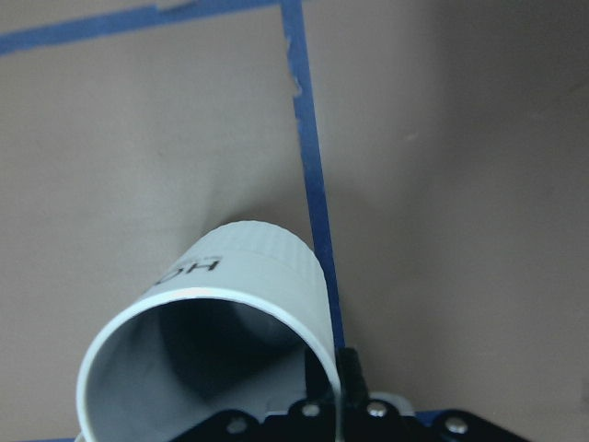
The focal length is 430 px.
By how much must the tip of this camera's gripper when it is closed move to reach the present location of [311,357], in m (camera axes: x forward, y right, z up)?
(-0.012, -0.007, 0.011)

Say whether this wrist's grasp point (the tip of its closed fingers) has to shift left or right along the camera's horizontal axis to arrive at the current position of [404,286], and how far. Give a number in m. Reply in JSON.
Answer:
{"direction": "right", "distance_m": 0.047}

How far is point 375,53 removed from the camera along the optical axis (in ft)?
0.671

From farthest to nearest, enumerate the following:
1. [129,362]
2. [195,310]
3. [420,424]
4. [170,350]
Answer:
[195,310]
[170,350]
[129,362]
[420,424]

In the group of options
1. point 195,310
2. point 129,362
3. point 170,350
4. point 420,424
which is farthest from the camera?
point 195,310

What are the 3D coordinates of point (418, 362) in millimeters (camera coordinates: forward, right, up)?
(246, 70, -81)

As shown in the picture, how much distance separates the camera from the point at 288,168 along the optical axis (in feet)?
0.728

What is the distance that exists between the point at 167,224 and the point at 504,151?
18.0 cm

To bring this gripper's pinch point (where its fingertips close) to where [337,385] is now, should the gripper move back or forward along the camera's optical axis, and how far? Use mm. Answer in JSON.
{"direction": "back", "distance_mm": 33}

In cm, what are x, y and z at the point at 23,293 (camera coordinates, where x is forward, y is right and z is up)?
(25.2, -16.2, -4.2)

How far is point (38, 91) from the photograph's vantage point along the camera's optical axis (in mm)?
219

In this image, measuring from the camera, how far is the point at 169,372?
0.606ft

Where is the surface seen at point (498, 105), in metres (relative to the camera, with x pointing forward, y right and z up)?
(0.207, 0.098, 0.057)

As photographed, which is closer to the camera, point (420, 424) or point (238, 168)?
point (420, 424)

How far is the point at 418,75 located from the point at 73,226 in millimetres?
200

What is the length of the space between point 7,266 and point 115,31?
148 millimetres

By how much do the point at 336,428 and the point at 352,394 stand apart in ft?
0.034

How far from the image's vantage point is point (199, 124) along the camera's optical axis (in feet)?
0.717

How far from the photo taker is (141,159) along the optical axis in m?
0.225

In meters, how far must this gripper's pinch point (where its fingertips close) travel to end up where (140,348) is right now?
0.076

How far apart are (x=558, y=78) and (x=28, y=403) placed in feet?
1.170

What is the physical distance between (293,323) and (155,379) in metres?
0.082

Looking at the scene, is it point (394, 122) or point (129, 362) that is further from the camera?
point (394, 122)

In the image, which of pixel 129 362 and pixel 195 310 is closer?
pixel 129 362

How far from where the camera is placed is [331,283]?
0.776 feet

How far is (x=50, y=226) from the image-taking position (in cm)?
23.9

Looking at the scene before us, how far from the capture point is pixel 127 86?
216 millimetres
